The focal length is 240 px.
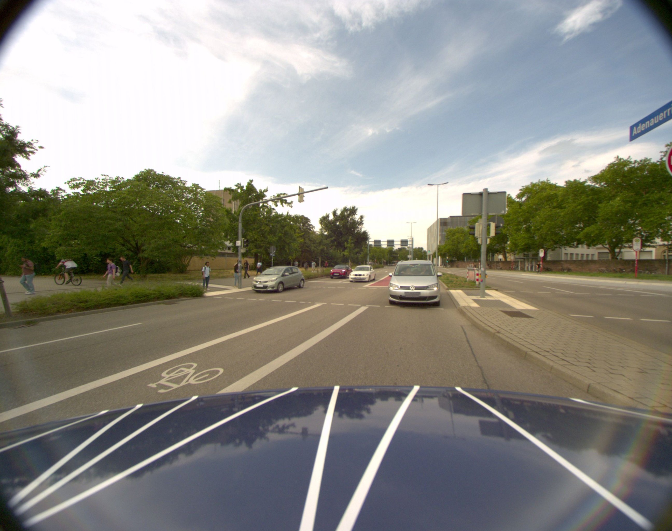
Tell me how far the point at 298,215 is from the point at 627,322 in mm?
31191

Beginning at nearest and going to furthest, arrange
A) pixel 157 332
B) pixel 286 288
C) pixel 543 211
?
pixel 157 332 < pixel 286 288 < pixel 543 211

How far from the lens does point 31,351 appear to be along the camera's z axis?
4849mm

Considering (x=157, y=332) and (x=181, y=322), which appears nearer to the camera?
(x=157, y=332)

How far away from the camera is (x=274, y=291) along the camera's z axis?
12.8m

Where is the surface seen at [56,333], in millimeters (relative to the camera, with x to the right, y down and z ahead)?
(-7277, 1687, 6115)

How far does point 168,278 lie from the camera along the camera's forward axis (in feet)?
64.3

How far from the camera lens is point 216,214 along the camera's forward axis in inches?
659

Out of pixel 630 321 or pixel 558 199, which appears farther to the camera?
pixel 558 199

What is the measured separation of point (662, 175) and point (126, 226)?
22.4 metres

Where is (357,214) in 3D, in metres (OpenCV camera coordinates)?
(6.06, -16.33, 72.10)

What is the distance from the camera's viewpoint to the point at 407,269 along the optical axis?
10.5 meters

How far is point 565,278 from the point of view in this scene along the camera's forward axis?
2435cm

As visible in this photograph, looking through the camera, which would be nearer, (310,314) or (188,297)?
(310,314)

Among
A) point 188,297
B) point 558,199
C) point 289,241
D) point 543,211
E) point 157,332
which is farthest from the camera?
point 543,211

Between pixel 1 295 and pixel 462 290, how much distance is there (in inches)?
686

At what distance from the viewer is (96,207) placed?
1382 centimetres

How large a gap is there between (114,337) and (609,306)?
50.3 feet

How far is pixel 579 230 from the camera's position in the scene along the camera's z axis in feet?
132

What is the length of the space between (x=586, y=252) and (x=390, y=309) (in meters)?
80.7

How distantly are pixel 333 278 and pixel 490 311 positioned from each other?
18.2 meters

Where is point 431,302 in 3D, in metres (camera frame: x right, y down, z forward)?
(3.26, 1.17, 8.17)

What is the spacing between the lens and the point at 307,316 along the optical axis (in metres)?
7.75
